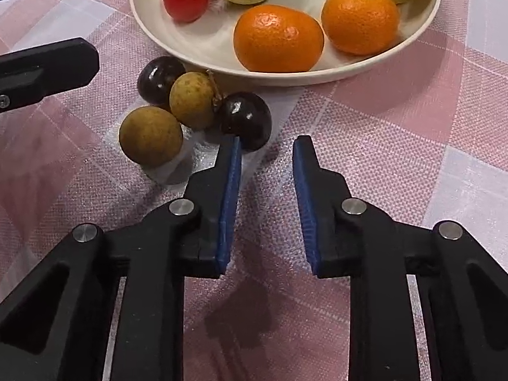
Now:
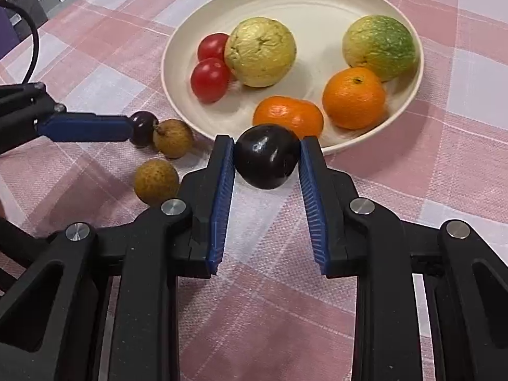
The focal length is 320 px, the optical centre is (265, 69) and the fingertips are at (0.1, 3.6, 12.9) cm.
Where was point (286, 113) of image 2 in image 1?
[276, 22]
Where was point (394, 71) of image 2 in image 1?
out of view
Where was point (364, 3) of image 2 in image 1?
out of view
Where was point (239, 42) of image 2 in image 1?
out of view
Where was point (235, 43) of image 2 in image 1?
out of view
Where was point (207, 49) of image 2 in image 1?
out of view
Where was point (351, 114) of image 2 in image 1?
[358, 33]
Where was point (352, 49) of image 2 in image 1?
out of view
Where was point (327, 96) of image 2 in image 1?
[327, 10]
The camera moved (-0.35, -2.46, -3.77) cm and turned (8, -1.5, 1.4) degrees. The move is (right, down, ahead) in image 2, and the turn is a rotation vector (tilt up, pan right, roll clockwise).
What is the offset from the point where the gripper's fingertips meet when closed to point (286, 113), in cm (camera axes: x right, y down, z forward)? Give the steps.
Same point in image 1: (276, 22)
Lens distortion: small
Without the rotation = (276, 22) rotated by (-8, 1.5, -1.4) degrees = (284, 67)
Shift in y = 67 - 113 = -46 px
Pixels from centre = 67 - 69 = -2 px
Depth = (focal length × move down - pixels from centre × move ahead) / shift = (320 × (-2.46) - (-2) × (-3.77)) / (-46) = (-787.2 - 7.54) / (-46) = -794.74 / (-46) = 17.3 cm
Right of the camera = (x - centre x) × depth / focal length = (286 - 265) × 17.3 / 320 = 1.1 cm
Down from the camera = (y - centre y) × depth / focal length = (113 - 69) × 17.3 / 320 = 2.4 cm
Offset = (right, down, depth) - fingertips = (1.1, 2.4, 17.3) - (0.1, 3.6, 12.9) = (1.0, -1.2, 4.4) cm
Between the fingers? no
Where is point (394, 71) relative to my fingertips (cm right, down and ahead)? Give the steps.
Same point in image 1: out of view, so can't triangulate
Depth ≈ 20.2 cm
Right of the camera ≈ 8.6 cm
Down from the camera ≈ 0.1 cm
Offset = (right, down, depth) - fingertips = (8.6, 0.1, 20.2) - (0.1, 3.6, 12.9) = (8.5, -3.5, 7.3) cm
Between the fingers? no
